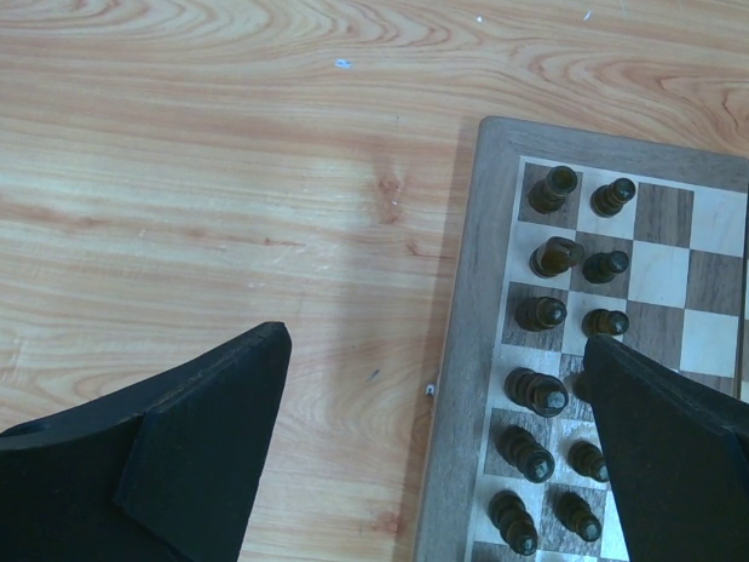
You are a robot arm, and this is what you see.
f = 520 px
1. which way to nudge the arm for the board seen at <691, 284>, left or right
That's right.
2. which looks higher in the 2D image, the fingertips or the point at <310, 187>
The point at <310, 187> is higher in the 2D image.
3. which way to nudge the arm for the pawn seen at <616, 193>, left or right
That's right.
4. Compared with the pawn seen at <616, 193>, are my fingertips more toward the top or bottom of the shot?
The fingertips are closer to the bottom edge than the pawn seen at <616, 193>.
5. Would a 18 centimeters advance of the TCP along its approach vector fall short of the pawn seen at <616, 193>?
no
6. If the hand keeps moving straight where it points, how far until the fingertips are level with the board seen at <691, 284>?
Approximately 0.085 meters.
